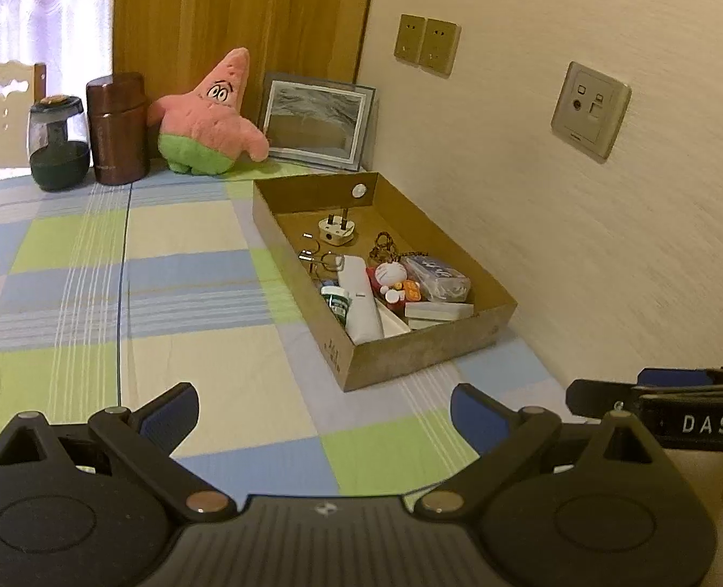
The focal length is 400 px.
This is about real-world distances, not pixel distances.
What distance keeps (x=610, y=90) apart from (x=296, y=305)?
0.425 m

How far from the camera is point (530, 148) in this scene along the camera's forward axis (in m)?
0.439

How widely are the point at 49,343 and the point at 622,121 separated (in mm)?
645

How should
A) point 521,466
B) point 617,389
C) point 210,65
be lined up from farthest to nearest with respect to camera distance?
point 210,65 > point 617,389 > point 521,466

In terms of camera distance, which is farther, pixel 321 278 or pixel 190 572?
pixel 321 278

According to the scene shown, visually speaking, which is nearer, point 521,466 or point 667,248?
point 521,466

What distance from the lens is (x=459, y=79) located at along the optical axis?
522mm

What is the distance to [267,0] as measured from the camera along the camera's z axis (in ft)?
1.960

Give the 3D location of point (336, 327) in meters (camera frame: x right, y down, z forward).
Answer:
(-0.022, 0.031, 0.362)

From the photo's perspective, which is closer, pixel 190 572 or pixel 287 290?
pixel 190 572

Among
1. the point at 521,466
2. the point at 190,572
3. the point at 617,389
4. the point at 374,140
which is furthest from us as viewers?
the point at 374,140

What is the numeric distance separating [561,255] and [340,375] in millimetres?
285

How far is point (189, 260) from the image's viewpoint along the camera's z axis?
1.603ft

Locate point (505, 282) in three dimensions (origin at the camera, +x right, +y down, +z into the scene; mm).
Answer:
(193, -14, 516)

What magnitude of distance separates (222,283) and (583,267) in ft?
1.386

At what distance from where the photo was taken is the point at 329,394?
0.376 metres

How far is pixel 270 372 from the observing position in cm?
38.2

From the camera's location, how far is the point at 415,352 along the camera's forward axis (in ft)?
1.286

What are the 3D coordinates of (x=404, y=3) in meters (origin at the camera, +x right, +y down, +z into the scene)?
(0.090, -0.520, 0.586)

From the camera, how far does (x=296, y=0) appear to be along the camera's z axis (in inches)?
24.39

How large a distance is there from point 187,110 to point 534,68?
0.545 metres

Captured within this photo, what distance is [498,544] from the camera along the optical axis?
0.164ft

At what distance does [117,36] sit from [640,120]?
2.617 feet
